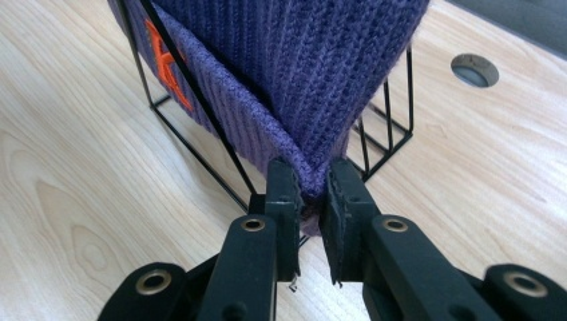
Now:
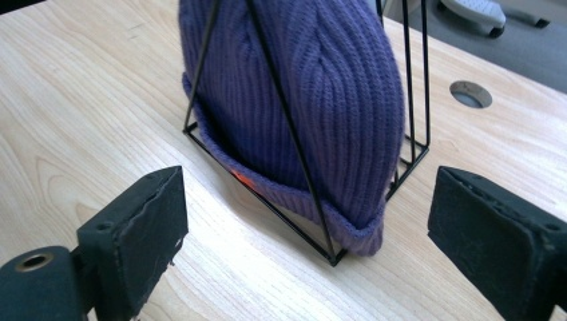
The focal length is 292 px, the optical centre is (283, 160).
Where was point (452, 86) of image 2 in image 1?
[456, 60]
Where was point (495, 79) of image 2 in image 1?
[508, 52]
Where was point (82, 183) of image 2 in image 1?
[44, 160]
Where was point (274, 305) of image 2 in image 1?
hidden
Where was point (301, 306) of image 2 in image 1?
hidden
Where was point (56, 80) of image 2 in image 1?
[25, 46]
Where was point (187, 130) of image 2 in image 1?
[154, 105]
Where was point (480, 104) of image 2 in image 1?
[486, 83]
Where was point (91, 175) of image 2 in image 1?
[54, 152]
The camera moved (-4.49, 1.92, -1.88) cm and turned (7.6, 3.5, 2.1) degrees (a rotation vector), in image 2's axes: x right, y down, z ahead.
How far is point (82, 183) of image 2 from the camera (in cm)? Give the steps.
In image 1: (44, 160)
Lens distortion: small
Corrected for the turn = (44, 160) rotated by (-7.6, -3.5, -2.1) degrees = (11, 210)
Parallax in x = 11 - 82 = -71 px
Pixels from centre = 11 - 283 = -272 px
Depth = (focal length * move right - pixels from centre * move ahead) / parallax = (292 * (-4.49) - (-272) * (-1.88)) / (-71) = (-1311.08 - 511.36) / (-71) = -1822.44 / (-71) = 25.7 cm
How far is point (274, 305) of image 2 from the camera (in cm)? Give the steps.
In image 1: hidden, so can't triangulate
Depth ≈ 20.5 cm
